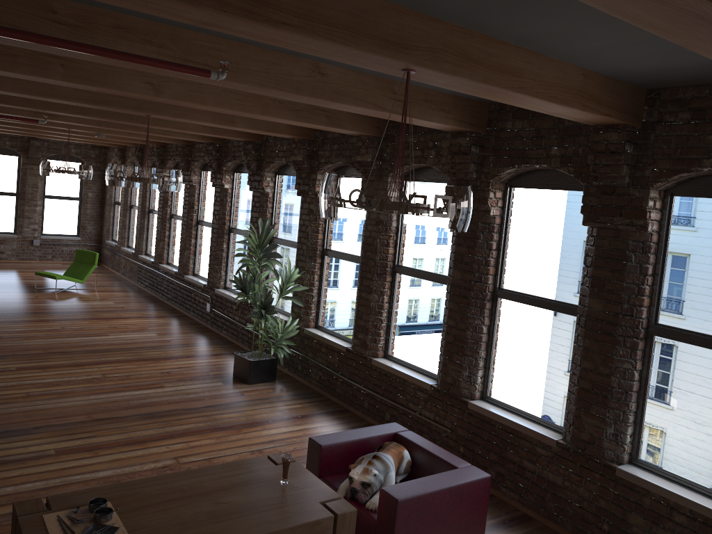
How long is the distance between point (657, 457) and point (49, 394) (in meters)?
5.93

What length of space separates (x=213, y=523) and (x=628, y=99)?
148 inches

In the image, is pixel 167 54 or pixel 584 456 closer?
pixel 167 54

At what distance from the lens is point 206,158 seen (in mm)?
10343

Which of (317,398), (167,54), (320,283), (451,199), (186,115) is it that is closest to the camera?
(451,199)

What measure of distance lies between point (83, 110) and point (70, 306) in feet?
15.7

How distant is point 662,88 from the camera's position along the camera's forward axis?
424 cm

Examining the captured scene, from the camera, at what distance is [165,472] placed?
516cm

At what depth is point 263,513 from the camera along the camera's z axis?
3600 mm

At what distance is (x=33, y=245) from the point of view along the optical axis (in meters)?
15.8

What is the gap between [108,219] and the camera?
1637 cm

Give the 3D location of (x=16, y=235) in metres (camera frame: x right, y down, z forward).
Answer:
(-8.58, -0.08, 15.56)

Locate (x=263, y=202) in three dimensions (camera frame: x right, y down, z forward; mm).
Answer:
(-1372, -534, 9172)

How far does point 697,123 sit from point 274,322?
5178 millimetres

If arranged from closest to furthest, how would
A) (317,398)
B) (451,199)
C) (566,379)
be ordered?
(451,199), (566,379), (317,398)

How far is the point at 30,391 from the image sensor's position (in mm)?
6708

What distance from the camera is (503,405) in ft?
18.1

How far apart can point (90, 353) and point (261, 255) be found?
9.36ft

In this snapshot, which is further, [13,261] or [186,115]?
[13,261]

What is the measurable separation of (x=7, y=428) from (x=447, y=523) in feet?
13.7

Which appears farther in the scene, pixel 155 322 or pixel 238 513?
pixel 155 322

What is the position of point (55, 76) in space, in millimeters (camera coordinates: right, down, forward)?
(-2337, -1265, 4797)

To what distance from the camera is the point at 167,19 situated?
3.70 metres
